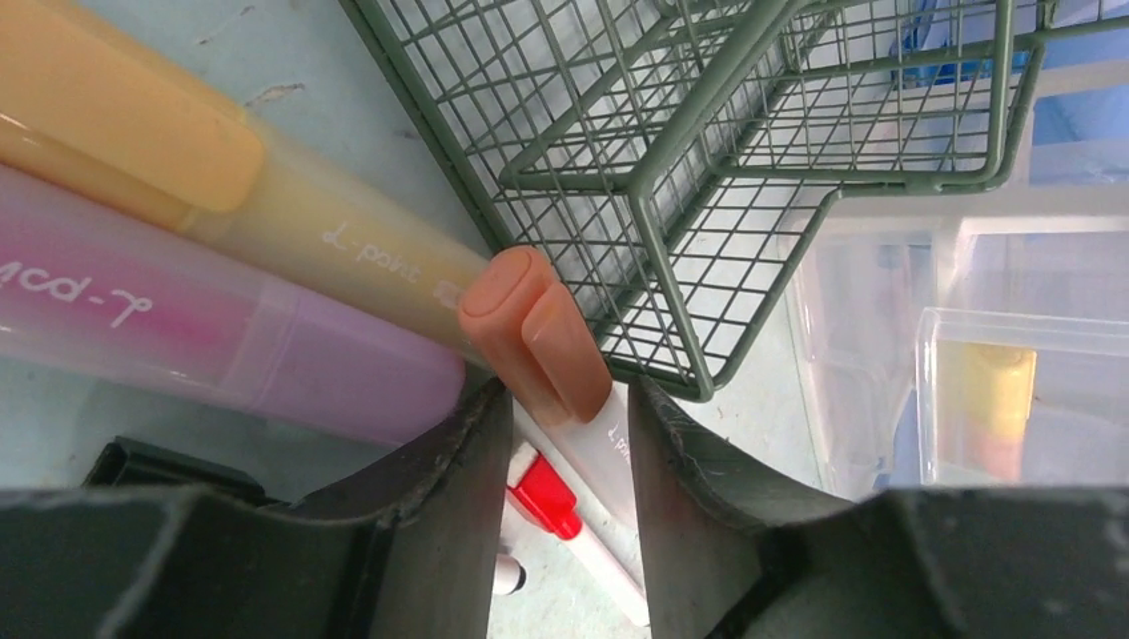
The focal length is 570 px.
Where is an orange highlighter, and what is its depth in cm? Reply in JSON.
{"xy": [519, 313], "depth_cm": 11.2}
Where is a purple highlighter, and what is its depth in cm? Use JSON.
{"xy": [131, 309], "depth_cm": 8.0}
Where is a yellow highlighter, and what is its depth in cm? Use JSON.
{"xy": [119, 129], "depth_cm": 7.5}
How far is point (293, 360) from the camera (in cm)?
9.7
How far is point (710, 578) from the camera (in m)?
0.06
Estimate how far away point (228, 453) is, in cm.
10.6
